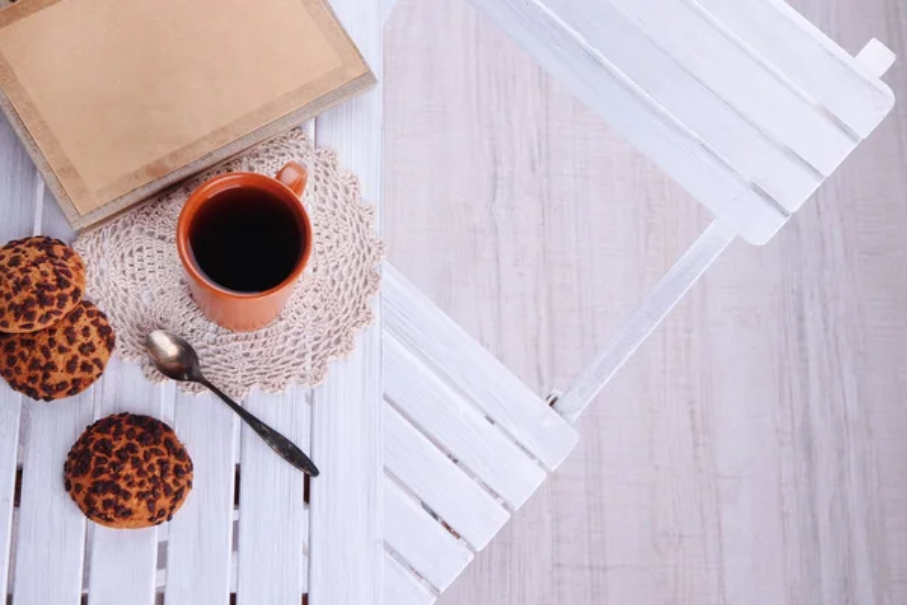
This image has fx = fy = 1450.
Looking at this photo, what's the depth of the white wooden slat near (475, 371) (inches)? 43 inches
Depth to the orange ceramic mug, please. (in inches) 34 inches
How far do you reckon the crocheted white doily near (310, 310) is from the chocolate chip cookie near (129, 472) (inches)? 6 inches
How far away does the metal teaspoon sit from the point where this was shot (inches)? 36 inches
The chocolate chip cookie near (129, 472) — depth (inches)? 35 inches
